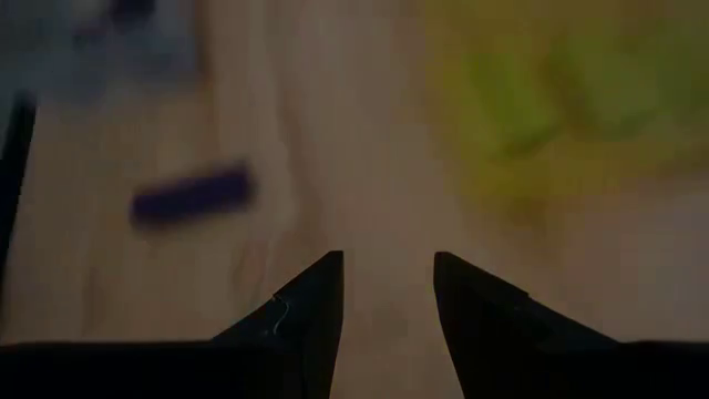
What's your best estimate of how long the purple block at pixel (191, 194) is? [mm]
86

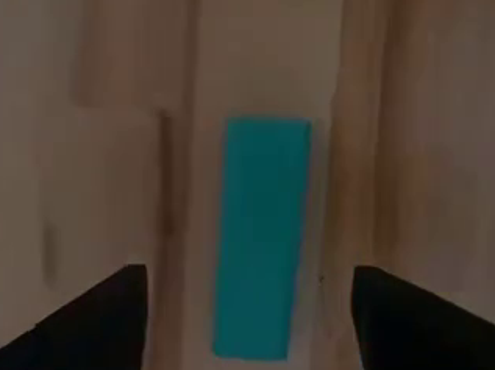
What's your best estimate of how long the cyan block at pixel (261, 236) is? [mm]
77

